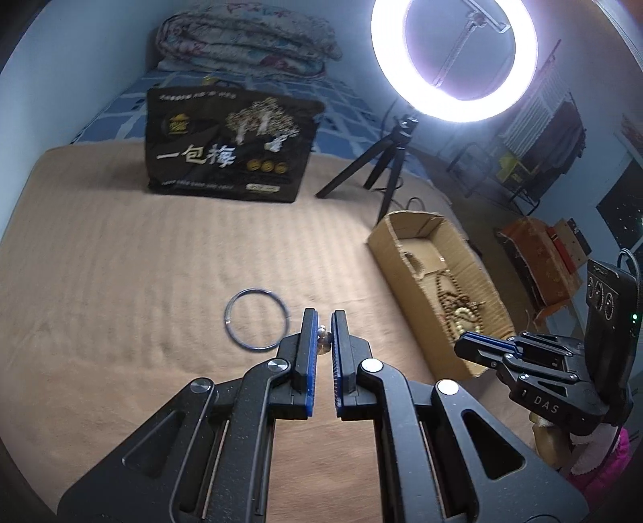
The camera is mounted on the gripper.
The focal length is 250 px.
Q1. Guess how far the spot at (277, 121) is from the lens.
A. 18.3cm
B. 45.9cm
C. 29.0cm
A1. C

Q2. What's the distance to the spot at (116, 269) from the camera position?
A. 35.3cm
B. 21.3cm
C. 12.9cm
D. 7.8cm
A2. B

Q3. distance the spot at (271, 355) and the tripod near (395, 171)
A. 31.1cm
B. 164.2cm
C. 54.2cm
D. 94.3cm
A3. A

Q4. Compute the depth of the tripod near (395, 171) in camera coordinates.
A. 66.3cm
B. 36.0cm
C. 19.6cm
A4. B

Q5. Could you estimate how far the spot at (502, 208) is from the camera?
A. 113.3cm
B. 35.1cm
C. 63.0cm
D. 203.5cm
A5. D

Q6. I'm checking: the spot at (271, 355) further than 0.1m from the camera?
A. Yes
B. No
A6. A

